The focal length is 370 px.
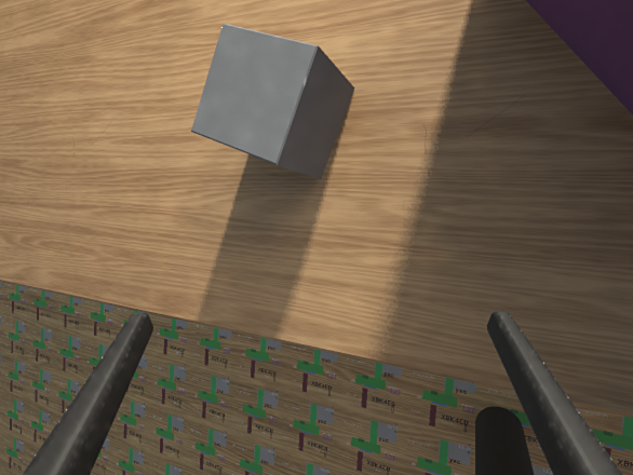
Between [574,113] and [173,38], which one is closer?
[574,113]

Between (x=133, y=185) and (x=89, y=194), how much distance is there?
45mm

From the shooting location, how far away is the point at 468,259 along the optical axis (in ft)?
0.558

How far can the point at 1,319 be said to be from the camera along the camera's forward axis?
1460mm

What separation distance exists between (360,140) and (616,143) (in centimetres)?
10.6

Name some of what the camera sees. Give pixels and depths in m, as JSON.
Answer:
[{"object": "cube", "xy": [273, 99], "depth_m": 0.152}]

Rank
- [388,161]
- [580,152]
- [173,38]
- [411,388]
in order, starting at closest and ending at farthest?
[580,152]
[388,161]
[173,38]
[411,388]

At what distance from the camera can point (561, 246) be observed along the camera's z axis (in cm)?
15.6

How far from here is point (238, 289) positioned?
22.0cm

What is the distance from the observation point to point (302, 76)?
14.7 cm

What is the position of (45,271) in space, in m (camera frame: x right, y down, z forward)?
(-0.214, 0.027, 0.292)

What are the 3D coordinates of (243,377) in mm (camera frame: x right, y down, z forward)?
(-200, 384, 1014)

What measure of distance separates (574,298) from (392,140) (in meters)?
0.105

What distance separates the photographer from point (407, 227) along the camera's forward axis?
0.592 feet

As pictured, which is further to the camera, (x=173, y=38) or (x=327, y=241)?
(x=173, y=38)

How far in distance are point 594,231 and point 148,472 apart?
1412 mm

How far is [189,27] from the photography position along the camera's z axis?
23.0cm

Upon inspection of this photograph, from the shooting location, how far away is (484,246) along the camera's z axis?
0.549 ft
